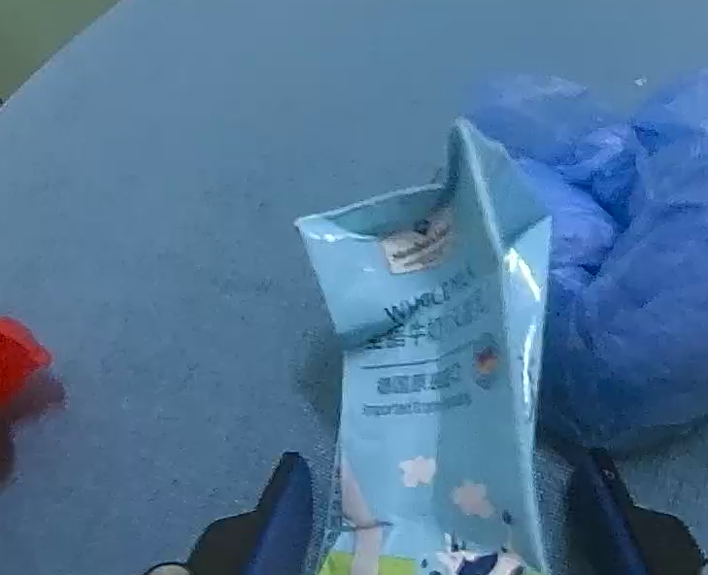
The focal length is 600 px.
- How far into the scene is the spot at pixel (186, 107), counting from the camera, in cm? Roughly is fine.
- About 23 centimetres.
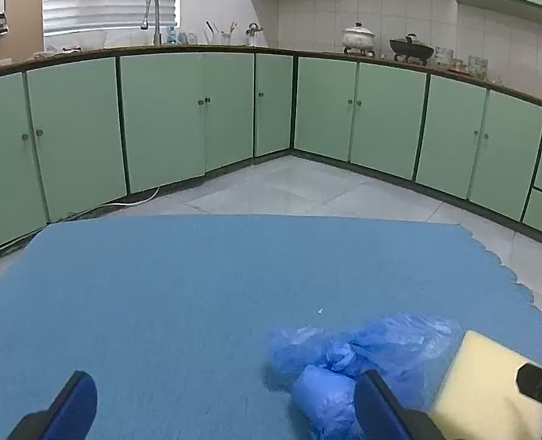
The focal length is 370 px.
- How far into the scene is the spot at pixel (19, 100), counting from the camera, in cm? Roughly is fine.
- About 114 centimetres.
